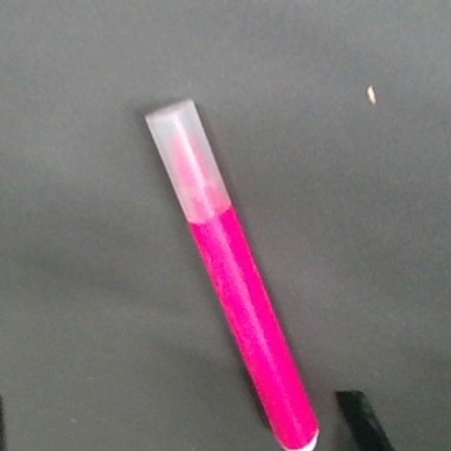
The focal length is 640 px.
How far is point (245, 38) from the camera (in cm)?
18.9
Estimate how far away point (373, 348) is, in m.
0.223
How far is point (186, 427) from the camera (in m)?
0.243
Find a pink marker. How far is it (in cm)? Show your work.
Pixel: (177, 132)
Edges: (215, 289), (258, 272)
Size in pixels = sqrt((258 - 215)**2 + (289 - 272)**2) = 46 px
Physical size ~ 1.5 cm
Depth = focal length * physical size / size in pixels = 640 * 1.5 / 46 = 20.9 cm
